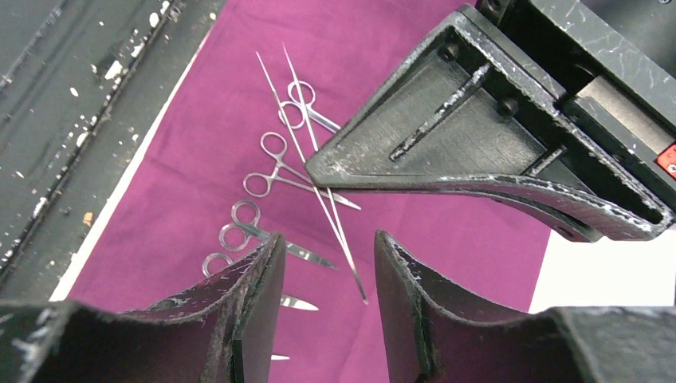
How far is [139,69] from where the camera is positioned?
0.309 metres

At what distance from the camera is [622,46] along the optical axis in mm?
102

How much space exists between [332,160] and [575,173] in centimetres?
9.0

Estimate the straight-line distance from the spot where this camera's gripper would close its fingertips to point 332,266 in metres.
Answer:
0.253

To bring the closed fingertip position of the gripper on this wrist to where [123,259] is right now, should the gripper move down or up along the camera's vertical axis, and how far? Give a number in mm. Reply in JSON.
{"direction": "down", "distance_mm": 38}

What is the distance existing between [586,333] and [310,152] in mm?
361

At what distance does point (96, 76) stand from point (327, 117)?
220 mm

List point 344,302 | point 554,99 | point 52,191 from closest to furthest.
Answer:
1. point 554,99
2. point 52,191
3. point 344,302

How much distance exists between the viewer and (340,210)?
0.401 meters

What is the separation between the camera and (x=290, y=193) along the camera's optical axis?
37.3 centimetres

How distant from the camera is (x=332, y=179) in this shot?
0.143 metres

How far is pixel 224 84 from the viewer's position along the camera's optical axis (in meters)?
0.341

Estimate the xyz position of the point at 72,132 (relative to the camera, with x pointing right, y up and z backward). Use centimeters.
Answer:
(-22.3, 5.2, -28.5)

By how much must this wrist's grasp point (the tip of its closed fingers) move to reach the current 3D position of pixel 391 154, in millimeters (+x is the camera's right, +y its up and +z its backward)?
(25, 36, 12)

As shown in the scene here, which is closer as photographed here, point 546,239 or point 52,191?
point 52,191

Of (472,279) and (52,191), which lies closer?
(52,191)

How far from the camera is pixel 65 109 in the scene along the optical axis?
283 mm

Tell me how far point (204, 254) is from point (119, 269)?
2.81 inches

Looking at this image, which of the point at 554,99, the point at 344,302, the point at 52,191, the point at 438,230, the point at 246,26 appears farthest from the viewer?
the point at 438,230

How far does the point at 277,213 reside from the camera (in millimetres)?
367

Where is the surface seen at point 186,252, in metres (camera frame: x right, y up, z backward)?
(-0.144, -0.056, -0.326)

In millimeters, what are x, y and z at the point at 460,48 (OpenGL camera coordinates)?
(45, 54, -127)

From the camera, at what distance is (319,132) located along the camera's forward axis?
1.276 feet

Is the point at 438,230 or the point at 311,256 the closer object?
the point at 311,256

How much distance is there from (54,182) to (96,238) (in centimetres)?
5.6

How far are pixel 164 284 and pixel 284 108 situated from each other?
0.689 feet

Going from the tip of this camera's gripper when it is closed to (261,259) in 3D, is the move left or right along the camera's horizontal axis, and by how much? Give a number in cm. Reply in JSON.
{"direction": "left", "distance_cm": 2.1}
